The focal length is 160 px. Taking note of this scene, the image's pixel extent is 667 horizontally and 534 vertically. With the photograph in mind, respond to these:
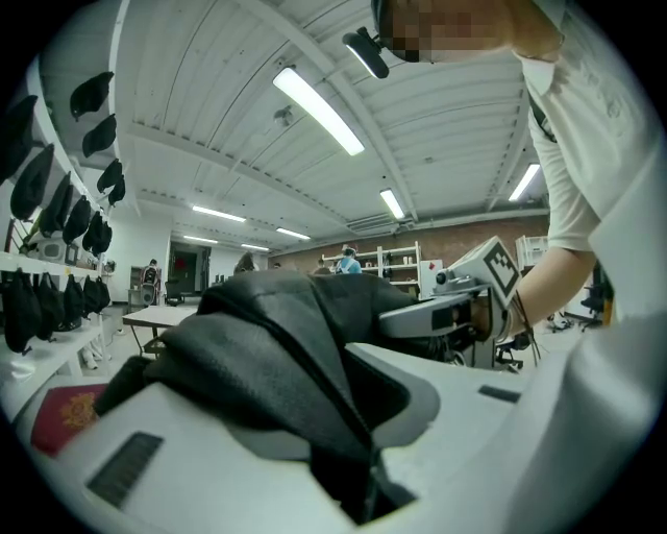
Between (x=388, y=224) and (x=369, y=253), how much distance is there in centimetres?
97.6

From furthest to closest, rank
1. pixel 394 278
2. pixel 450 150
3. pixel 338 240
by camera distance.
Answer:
pixel 338 240, pixel 394 278, pixel 450 150

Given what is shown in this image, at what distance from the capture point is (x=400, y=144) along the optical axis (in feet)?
5.919

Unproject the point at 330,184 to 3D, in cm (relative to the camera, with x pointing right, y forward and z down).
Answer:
(-4.1, 286.4, -161.8)

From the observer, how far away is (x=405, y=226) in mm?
4098

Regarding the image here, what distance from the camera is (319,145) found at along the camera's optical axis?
1900 millimetres

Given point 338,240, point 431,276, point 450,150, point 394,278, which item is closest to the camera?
point 450,150

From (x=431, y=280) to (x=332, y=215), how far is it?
296.0cm

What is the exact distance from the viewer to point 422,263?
11.564 ft

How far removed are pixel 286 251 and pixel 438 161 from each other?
4.897m

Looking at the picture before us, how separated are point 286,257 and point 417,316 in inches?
224.04

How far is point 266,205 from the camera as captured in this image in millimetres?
3557

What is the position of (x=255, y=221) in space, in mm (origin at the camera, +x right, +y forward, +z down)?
(-2284, 4293, -1338)

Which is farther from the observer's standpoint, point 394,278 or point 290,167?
point 394,278

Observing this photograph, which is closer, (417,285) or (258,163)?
(258,163)

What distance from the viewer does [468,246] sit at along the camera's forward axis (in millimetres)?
3391

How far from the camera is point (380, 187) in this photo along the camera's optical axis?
292.9 cm

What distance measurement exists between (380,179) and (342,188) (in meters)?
0.782

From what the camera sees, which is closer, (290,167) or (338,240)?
(290,167)

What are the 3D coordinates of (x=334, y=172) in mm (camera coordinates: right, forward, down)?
(18, 2518, -1654)

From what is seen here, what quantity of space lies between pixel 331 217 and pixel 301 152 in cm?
207.0

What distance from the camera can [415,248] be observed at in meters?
3.652

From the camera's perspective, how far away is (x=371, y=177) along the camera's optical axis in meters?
2.651
